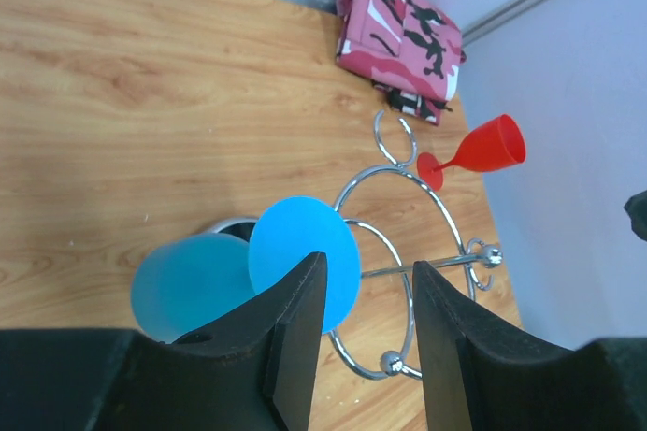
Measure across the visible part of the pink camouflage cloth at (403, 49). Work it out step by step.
True size ≈ 24.0 cm
Edges: (337, 8), (456, 83)
Size in pixels = sqrt((456 - 337)^2 + (83 - 8)^2) = 141 px
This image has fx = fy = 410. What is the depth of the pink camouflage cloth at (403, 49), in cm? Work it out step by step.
Distance from the camera = focal length * true size / size in pixels = 410 * 24.0 / 141 = 69.8 cm
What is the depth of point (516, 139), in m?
0.656
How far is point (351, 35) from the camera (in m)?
0.607
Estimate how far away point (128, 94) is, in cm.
40.5
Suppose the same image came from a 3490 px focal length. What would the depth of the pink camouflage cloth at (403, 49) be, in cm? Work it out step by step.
Distance from the camera = focal length * true size / size in pixels = 3490 * 24.0 / 141 = 594.0 cm
